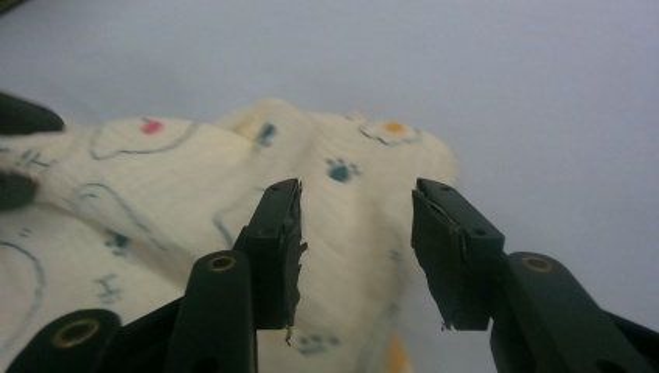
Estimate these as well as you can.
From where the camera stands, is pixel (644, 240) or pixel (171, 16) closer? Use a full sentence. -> Checking pixel (644, 240) against pixel (171, 16), the one with less depth is pixel (644, 240).
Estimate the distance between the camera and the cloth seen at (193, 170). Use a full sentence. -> The z-distance from the camera to the cloth seen at (193, 170) is 14.6 cm.
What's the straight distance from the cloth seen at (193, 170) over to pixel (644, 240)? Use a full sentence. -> The cloth seen at (193, 170) and pixel (644, 240) sit about 21.4 cm from each other.
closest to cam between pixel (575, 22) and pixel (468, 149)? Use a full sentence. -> Of pixel (575, 22) and pixel (468, 149), the shallower in depth is pixel (468, 149).
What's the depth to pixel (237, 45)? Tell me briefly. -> The range from the camera to pixel (237, 45) is 23.1 cm.
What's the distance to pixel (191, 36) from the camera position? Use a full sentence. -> In this image, the depth of pixel (191, 36) is roughly 23.6 cm.
